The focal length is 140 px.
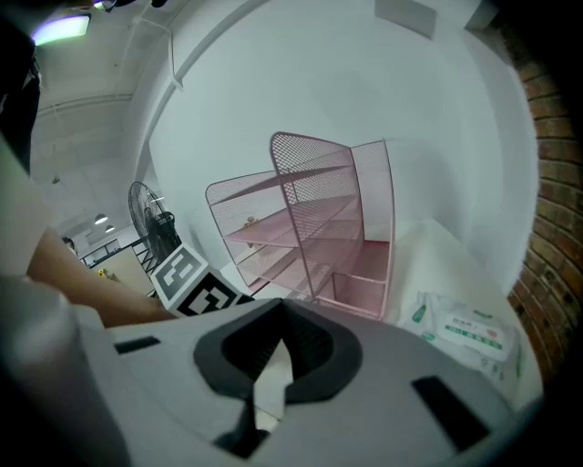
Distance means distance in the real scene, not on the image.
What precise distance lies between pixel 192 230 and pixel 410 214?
5.145 ft

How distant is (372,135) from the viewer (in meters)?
0.36

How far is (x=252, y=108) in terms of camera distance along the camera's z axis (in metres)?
0.49

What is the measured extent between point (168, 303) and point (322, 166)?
259 mm

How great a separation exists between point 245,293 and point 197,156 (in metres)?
0.94

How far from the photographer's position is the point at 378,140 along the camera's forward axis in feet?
1.18

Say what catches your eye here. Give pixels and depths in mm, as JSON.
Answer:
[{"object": "organizer", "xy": [310, 229], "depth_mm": 167}]

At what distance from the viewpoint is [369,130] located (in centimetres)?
36.1

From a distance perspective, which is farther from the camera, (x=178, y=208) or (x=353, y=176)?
(x=178, y=208)

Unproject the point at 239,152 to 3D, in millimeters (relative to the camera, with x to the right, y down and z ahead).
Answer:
(-244, -411, 622)

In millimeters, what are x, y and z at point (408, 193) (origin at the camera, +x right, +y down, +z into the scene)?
(429, -140, 383)

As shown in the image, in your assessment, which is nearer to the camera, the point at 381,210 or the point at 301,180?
the point at 301,180

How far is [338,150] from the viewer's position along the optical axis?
244mm

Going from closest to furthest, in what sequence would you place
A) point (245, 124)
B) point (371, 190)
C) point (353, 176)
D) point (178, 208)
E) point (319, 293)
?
point (319, 293) → point (353, 176) → point (371, 190) → point (245, 124) → point (178, 208)

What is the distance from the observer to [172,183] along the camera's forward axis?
41.70 inches

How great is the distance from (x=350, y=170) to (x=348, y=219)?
0.417 feet

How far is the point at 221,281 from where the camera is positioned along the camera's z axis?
0.14 m

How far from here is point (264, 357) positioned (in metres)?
0.08
